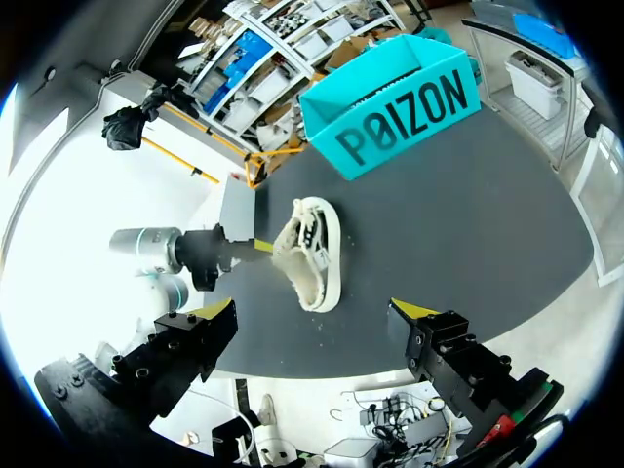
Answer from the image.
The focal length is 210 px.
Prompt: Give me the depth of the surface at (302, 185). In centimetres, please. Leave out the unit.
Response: 60.6

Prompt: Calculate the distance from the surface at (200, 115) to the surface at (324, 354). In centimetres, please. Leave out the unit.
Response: 259.9

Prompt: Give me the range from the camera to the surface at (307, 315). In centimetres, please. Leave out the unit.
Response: 41.6

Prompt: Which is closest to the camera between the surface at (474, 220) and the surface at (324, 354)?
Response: surface at (474, 220)

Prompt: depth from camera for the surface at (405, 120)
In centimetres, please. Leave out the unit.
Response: 34.2

